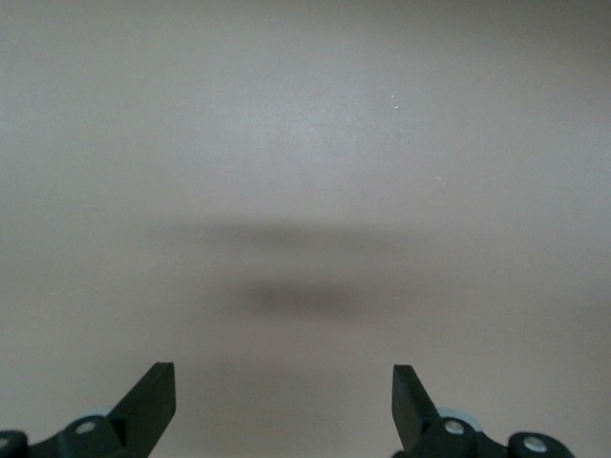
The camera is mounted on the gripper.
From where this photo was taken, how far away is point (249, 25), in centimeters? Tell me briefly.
Point (249, 25) is at a depth of 42.3 cm.
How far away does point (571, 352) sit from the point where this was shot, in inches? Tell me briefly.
From where the picture was taken, point (571, 352) is about 19.2 in away.
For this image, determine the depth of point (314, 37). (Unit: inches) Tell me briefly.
The distance between the lens and point (314, 37) is 16.8 in.
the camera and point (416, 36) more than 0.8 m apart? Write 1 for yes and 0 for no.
0
